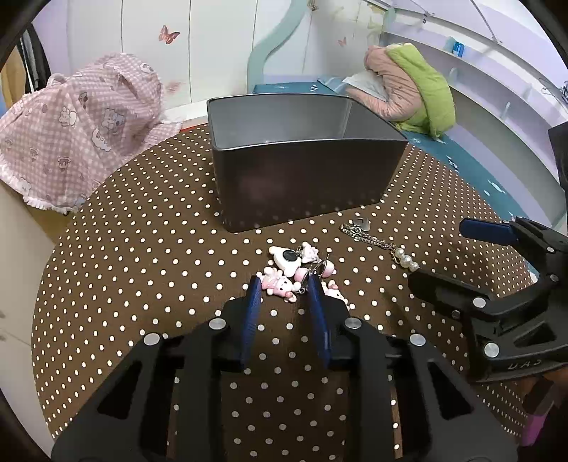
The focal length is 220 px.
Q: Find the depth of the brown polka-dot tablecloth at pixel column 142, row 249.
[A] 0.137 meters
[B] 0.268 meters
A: [A]
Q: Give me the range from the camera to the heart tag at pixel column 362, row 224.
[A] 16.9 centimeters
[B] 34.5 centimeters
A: [A]
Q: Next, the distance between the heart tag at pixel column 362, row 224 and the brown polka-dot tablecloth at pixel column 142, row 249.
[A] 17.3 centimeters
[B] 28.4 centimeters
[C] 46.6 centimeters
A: [A]
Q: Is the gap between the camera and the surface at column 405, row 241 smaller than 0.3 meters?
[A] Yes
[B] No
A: [A]
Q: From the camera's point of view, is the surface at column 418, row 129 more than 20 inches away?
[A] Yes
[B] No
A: [A]
